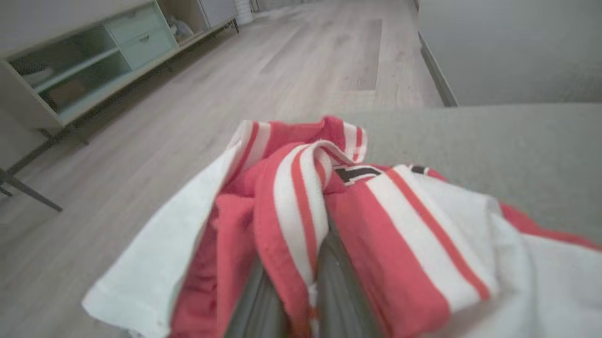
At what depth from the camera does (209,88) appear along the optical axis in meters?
1.44

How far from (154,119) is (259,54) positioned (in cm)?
92.2

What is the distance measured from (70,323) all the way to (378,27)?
7.161ft

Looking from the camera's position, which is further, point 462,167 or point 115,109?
point 115,109

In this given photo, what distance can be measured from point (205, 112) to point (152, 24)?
915 millimetres

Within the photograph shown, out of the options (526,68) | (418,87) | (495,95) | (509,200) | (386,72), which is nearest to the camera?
(509,200)

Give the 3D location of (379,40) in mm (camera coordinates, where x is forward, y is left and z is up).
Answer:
(1459, -504, 902)

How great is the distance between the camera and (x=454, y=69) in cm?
65.5

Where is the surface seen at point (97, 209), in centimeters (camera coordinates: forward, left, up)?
(83.7, 76.6, -11.3)

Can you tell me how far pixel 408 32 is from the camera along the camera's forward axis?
1456 mm

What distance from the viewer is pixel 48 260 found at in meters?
0.71

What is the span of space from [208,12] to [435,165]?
248.4 cm

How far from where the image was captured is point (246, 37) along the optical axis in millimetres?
2203

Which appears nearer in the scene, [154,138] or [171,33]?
[154,138]

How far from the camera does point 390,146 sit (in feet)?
0.67

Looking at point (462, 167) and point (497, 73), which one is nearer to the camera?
point (462, 167)

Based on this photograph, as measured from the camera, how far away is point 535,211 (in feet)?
0.43

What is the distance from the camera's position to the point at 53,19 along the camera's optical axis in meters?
1.26

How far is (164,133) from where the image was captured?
44.94 inches

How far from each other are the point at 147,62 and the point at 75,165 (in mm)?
831

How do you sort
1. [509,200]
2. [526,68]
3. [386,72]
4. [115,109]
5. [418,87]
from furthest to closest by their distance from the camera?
1. [115,109]
2. [386,72]
3. [418,87]
4. [526,68]
5. [509,200]

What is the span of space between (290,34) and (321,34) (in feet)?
1.18

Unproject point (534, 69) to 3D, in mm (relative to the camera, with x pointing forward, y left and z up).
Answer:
(364, -391, 185)
